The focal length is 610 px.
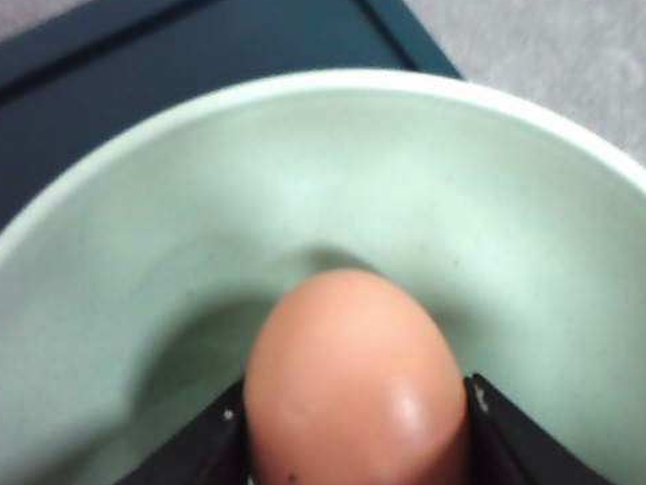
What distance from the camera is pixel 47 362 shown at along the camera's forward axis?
0.108 m

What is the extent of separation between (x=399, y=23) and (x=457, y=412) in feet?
0.390

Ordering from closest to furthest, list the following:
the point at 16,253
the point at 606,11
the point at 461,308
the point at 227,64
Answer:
the point at 16,253 → the point at 461,308 → the point at 227,64 → the point at 606,11

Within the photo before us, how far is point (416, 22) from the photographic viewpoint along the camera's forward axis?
0.587 feet

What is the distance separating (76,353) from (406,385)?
59mm

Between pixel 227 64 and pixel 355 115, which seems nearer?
pixel 355 115

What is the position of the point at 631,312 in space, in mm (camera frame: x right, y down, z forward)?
(60, 14, 115)

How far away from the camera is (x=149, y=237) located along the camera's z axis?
11.6 cm

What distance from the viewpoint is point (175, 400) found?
14.0 cm

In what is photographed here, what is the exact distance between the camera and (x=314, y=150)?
118 millimetres

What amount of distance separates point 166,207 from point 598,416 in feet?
0.314

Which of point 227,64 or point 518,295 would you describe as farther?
point 227,64

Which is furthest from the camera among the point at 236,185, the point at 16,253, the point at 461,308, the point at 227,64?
the point at 227,64

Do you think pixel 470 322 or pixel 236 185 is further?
pixel 470 322

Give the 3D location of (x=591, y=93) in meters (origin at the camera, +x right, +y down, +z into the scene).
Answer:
(0.082, -0.046, 0.184)

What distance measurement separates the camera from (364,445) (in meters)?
0.093

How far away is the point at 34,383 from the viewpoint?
0.346 ft

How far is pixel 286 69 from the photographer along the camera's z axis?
0.573ft

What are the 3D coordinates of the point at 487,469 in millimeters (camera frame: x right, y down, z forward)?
(27, 38, 101)

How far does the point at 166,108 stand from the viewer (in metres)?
0.168

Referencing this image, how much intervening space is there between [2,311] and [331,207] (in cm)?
6.3
